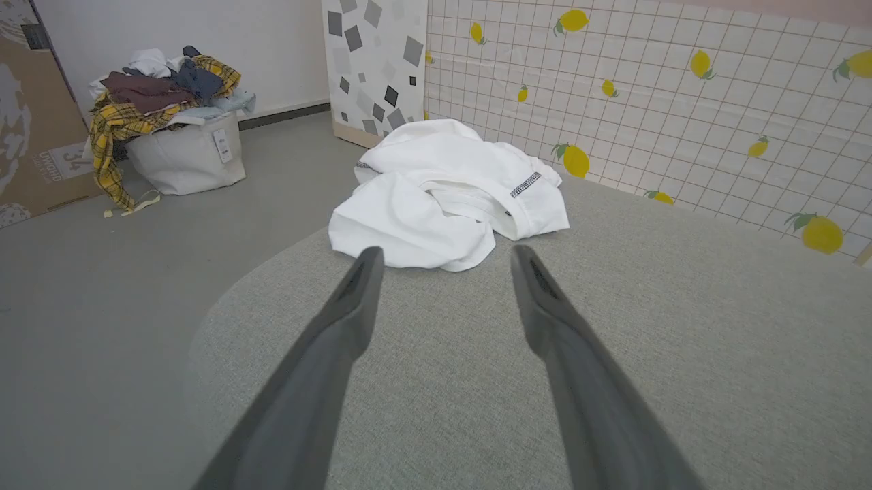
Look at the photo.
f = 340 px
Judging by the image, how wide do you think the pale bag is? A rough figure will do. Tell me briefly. 22 centimetres or so.
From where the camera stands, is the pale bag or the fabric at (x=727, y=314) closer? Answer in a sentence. That would be the fabric.
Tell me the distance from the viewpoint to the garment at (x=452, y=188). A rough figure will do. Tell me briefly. Roughly 36 centimetres.
